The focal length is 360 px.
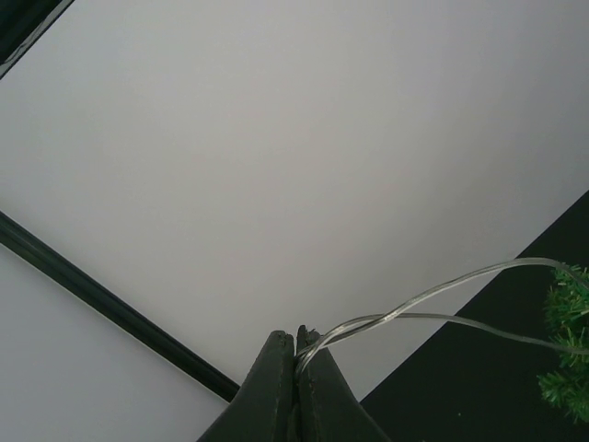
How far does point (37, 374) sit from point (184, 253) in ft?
0.936

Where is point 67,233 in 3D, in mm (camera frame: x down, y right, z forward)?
(17, -400, 627)

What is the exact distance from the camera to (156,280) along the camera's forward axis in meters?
0.683

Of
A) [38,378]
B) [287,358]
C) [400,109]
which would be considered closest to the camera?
[287,358]

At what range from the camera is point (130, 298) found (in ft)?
2.238

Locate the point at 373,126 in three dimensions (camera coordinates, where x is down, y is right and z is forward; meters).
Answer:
(-0.182, 0.145, 0.679)

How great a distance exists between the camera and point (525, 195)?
0.785m

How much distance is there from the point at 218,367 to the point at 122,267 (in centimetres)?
28.9

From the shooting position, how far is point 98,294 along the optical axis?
2.092 ft

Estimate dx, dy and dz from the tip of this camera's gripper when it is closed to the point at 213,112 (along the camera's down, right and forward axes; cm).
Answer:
(-22.3, -14.1, 52.3)

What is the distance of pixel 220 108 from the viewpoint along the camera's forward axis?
618 millimetres

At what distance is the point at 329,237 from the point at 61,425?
0.544 meters

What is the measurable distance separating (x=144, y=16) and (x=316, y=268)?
532 millimetres

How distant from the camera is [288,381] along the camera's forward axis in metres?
0.070

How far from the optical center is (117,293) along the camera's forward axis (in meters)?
0.674

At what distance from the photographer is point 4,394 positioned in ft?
1.709

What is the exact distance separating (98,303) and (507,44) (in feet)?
2.948

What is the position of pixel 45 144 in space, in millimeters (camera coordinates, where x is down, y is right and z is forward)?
(-129, -408, 582)

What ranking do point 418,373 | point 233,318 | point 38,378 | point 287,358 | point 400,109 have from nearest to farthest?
point 287,358, point 38,378, point 400,109, point 233,318, point 418,373

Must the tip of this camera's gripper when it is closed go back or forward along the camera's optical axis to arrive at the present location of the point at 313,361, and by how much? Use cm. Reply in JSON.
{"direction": "back", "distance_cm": 2.3}

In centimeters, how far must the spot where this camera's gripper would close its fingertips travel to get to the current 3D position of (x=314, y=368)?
2.7

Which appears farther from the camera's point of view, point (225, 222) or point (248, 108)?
point (225, 222)

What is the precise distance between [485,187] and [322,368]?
2.636 feet

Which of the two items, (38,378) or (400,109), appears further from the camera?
(400,109)

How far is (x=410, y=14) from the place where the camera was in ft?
2.083

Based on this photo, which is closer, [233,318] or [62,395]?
[62,395]

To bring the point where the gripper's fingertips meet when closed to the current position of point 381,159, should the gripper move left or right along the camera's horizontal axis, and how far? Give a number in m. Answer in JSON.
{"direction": "right", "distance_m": 0.165}
